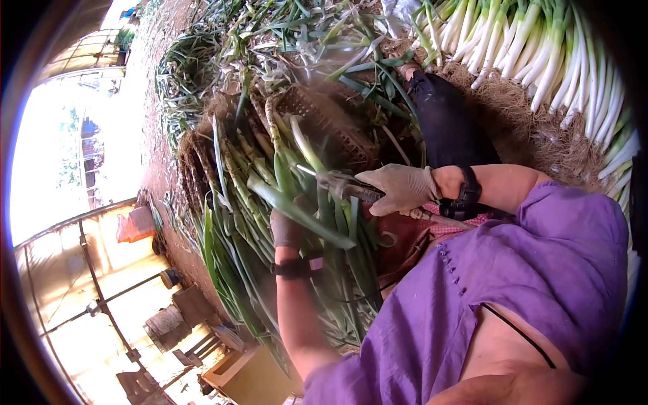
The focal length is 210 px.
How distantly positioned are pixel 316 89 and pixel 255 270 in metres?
0.821

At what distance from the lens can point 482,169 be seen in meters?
0.251

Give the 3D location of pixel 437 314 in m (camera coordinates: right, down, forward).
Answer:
(0.126, 0.127, 0.192)

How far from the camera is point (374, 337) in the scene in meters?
0.232

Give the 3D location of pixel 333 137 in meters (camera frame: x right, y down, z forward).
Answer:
(0.017, -0.216, 0.647)

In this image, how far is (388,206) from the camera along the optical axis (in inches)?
12.09

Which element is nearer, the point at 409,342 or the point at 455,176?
the point at 409,342

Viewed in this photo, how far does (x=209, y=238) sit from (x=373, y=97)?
0.816 m

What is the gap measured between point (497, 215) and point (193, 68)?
7.252ft

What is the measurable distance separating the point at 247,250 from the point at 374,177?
459mm

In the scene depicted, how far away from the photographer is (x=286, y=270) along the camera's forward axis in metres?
0.355

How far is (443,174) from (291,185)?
1.067 ft

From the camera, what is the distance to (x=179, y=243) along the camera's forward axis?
214.5 cm

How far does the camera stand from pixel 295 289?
34.2cm

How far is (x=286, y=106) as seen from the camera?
0.703 metres

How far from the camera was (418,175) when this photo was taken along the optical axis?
28.5 centimetres

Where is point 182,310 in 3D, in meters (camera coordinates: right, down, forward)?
(-1.878, 1.365, 1.916)

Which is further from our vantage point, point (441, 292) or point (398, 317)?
point (398, 317)

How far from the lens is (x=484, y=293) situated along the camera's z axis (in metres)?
0.158

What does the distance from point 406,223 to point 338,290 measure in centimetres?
21.1
